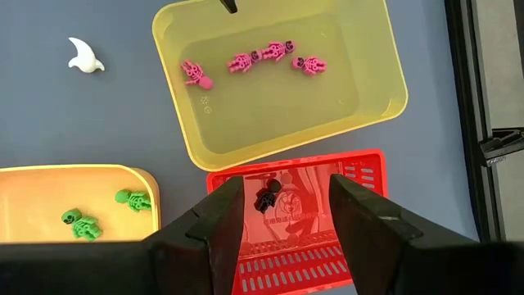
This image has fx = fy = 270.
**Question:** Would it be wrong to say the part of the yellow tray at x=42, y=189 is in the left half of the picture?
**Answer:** no

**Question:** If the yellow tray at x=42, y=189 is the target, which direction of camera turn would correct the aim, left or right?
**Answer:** left

